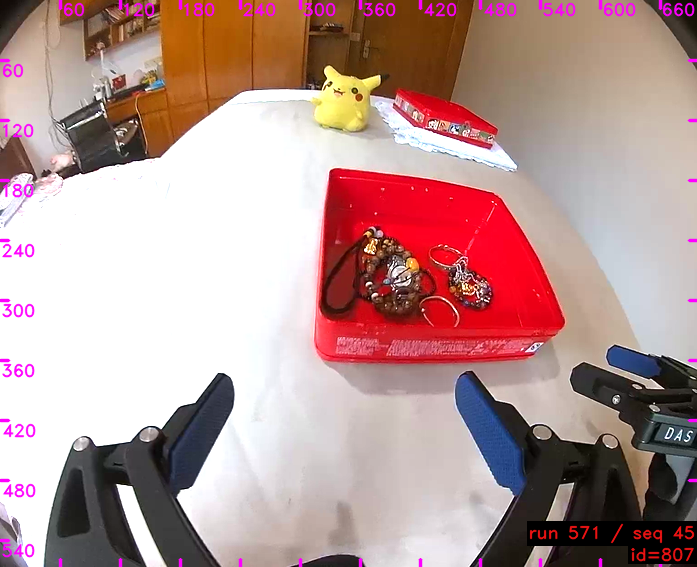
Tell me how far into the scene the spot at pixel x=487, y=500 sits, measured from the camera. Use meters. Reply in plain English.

0.17 m.

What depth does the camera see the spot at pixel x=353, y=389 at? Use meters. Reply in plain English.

Close to 0.23 m.

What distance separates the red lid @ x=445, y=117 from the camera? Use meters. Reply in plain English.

0.58 m, roughly.

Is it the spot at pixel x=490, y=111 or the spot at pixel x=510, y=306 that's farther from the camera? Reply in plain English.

The spot at pixel x=490, y=111, I'd say.

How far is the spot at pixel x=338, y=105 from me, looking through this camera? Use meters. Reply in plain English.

Depth: 0.53 m.

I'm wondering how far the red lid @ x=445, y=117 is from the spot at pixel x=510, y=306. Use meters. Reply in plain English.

Somewhere around 0.52 m.

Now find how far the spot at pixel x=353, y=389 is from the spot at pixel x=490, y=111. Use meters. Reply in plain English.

It comes to 2.13 m.

